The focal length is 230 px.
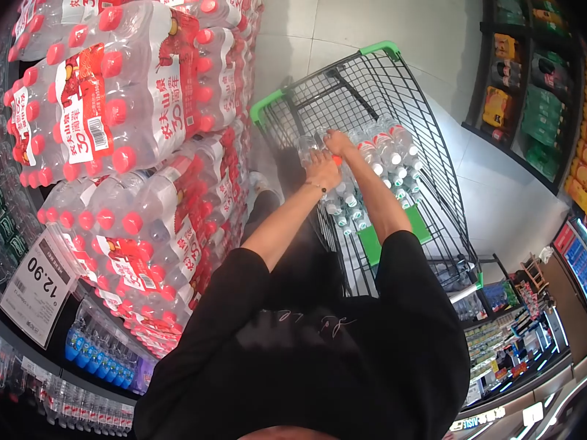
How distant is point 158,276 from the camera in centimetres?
33.9

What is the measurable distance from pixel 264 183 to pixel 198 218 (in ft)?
2.602

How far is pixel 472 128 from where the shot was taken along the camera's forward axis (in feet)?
3.230

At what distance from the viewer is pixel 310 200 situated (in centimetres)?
46.1

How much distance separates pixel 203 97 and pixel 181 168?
14.0cm

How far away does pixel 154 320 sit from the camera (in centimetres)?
41.2

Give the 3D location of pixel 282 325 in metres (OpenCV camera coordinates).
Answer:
(-0.015, 0.140, 0.277)

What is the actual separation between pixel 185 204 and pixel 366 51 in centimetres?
46.8

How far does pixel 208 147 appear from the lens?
0.486 meters

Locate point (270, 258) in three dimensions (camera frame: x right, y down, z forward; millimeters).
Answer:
(-39, 67, 385)

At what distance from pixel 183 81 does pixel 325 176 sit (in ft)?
1.195

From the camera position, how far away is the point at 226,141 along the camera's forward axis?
1.846 feet

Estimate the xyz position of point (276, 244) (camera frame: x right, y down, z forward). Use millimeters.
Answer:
(-29, 41, 389)

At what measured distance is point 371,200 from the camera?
451 millimetres

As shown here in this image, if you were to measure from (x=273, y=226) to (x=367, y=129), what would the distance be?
543 millimetres

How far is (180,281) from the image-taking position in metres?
0.411

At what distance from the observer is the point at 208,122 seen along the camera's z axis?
0.395m
